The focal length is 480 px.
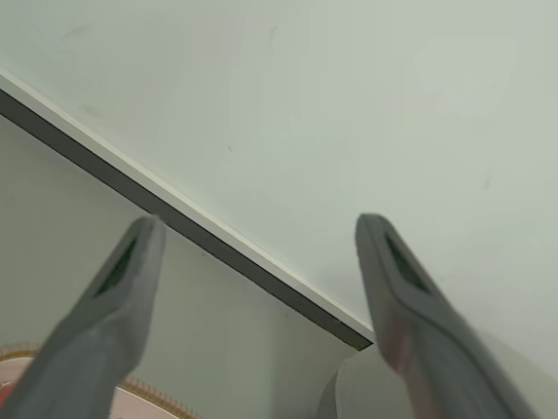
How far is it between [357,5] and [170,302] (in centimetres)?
51.2

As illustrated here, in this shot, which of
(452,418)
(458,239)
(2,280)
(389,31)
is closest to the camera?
(452,418)

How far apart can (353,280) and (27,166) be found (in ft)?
1.99

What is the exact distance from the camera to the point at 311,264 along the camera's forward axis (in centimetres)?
90.6

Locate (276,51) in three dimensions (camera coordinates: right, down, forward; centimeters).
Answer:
(-0.4, -22.1, 65.6)

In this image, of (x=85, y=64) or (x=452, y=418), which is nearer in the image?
(x=452, y=418)

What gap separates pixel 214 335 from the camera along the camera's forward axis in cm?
77.5

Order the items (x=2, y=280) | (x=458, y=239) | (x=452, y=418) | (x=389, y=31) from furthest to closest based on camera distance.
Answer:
(x=458, y=239), (x=389, y=31), (x=2, y=280), (x=452, y=418)

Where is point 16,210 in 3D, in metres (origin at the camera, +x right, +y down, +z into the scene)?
(-0.361, 0.002, 0.631)

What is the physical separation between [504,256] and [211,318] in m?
0.54

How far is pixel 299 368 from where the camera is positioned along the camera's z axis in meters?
0.88

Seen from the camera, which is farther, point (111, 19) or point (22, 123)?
point (22, 123)

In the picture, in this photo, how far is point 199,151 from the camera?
753mm

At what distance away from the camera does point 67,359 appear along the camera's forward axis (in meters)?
0.07

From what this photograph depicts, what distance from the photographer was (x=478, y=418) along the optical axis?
63mm

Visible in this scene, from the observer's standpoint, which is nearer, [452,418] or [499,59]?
[452,418]

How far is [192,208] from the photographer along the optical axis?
0.81 m

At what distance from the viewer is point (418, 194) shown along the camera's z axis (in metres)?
0.81

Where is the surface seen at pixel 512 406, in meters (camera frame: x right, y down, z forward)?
(0.030, 0.026, 0.064)

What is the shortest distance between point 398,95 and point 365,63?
0.07 m

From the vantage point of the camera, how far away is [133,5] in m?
0.61

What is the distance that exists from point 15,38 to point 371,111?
525mm

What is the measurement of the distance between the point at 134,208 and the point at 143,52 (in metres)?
0.27
